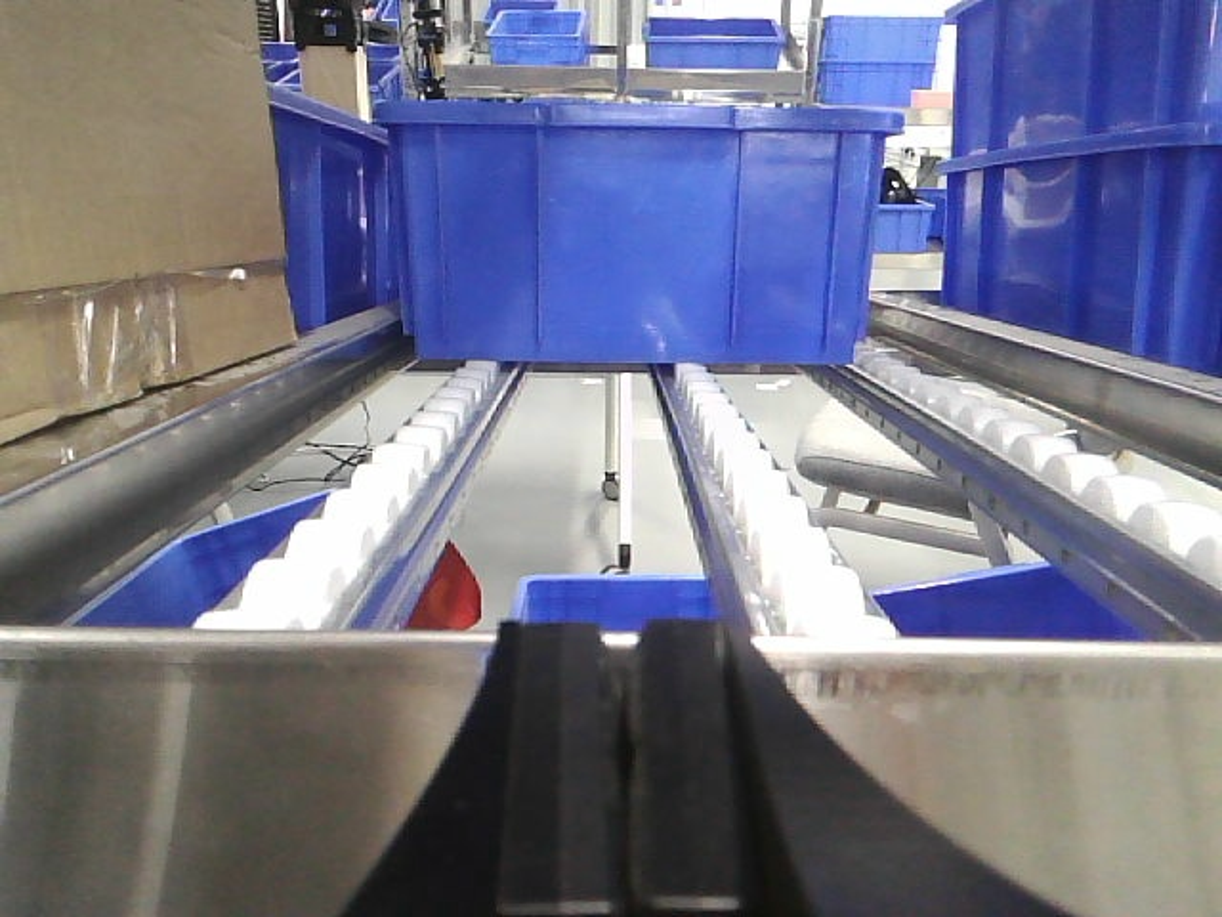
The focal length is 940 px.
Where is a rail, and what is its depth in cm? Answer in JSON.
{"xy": [335, 363], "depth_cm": 60.6}
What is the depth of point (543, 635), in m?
0.105
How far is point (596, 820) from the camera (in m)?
0.076
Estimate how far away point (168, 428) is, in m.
0.405
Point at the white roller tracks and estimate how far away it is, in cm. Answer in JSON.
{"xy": [405, 493], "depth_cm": 38.3}
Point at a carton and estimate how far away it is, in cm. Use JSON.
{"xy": [134, 191], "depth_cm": 42.7}
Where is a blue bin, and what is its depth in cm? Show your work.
Pixel: (631, 230)
Edge pixels: (398, 231), (875, 231)
Apparent size = 875 − 398 = 477 px
True size ≈ 33.5 cm
Depth = focal length × true size / apparent size = 940 × 33.5 / 477 = 66.0 cm
